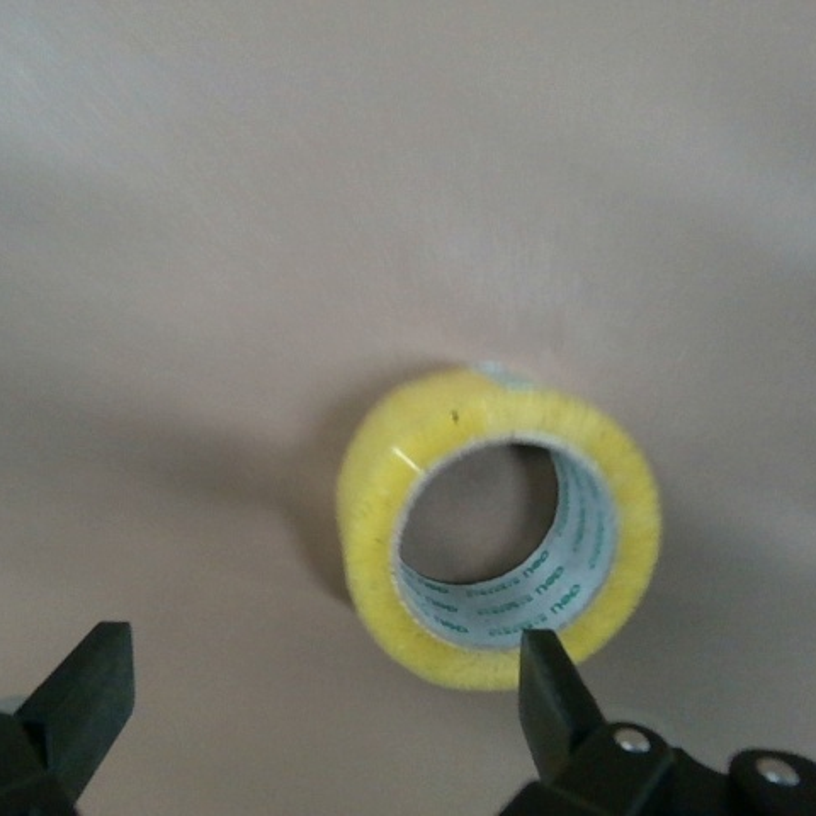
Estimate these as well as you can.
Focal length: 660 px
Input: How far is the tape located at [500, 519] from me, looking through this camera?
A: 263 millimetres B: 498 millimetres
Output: A
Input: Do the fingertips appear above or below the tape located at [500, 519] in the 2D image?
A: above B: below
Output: B
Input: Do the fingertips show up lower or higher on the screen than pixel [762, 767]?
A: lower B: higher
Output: B
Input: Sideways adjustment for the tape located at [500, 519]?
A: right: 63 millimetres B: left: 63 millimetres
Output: A
